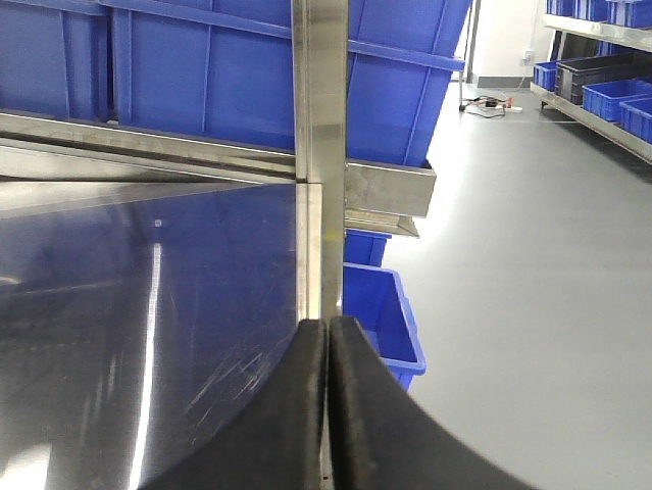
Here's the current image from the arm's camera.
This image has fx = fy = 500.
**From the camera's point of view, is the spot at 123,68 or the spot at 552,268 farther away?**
That would be the spot at 552,268.

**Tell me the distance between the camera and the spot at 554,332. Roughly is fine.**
The depth is 1.7 m.

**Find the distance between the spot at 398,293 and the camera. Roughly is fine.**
Looks like 1.2 m.

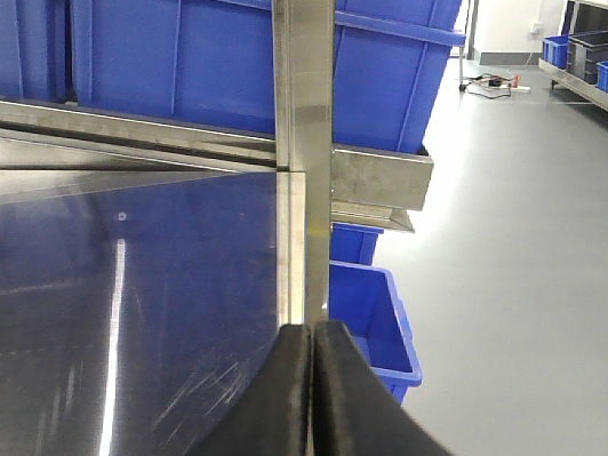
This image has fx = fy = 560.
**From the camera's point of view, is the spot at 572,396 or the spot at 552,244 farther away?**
That would be the spot at 552,244.

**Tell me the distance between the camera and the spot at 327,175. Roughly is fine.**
The depth is 0.7 m.

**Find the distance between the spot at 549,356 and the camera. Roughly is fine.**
Looks like 1.6 m.

